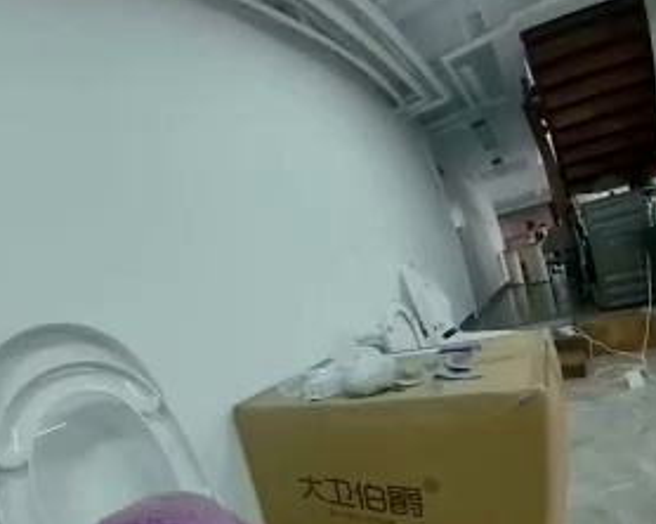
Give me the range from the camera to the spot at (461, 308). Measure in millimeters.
~3427 mm
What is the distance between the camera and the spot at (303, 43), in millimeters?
~2328 mm
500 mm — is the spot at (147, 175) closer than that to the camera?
nope
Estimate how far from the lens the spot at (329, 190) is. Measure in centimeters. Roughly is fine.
~189 cm
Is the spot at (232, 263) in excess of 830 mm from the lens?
yep
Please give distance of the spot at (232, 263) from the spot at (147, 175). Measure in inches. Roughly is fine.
~15 in
